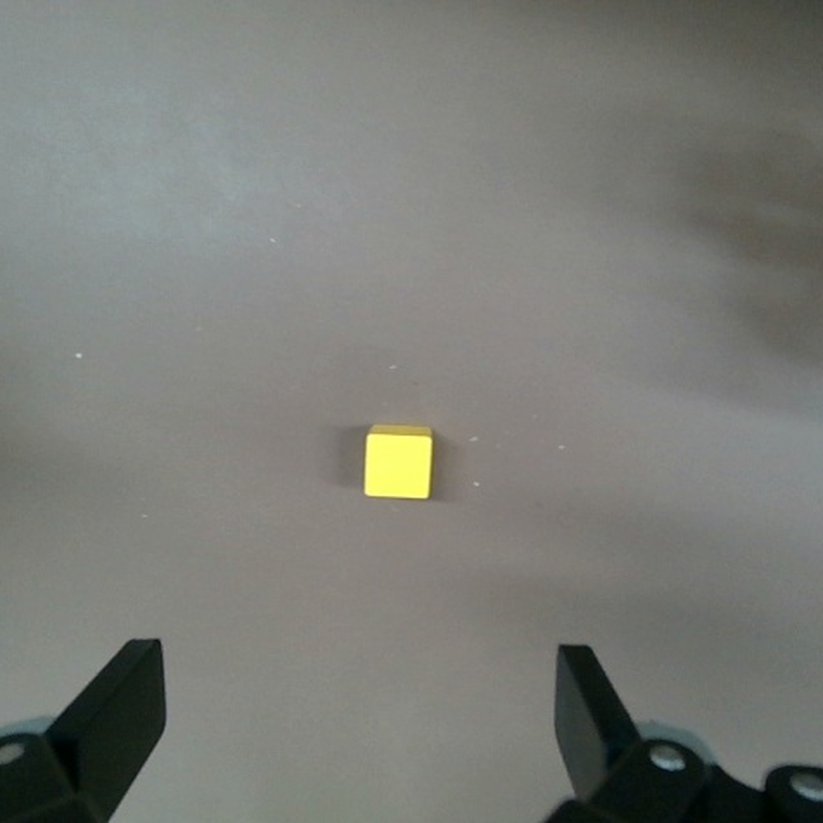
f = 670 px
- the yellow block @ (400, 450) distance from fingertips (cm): 35.2
